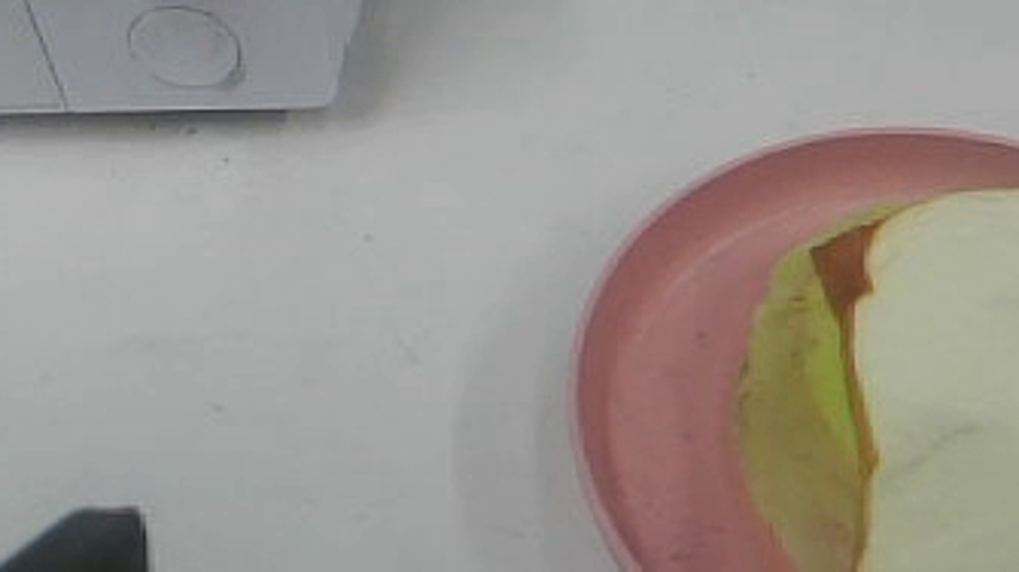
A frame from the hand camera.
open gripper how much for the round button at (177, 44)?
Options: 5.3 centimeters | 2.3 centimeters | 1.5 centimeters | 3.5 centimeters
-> 3.5 centimeters
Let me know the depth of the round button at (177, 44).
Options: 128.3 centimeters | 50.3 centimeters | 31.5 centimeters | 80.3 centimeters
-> 50.3 centimeters
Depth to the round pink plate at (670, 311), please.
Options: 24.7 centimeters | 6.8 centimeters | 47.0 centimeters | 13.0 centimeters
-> 47.0 centimeters
